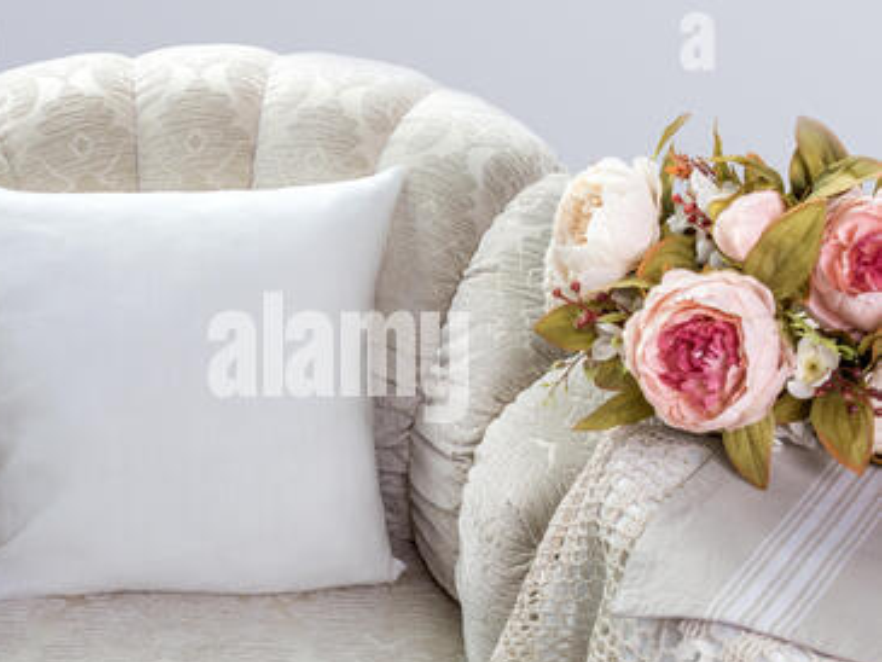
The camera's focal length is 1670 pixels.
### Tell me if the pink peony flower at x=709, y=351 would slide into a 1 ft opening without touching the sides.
Yes

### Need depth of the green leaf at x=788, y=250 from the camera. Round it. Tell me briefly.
Close to 4 ft.

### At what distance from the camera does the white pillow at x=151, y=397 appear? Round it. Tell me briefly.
Close to 5 ft.

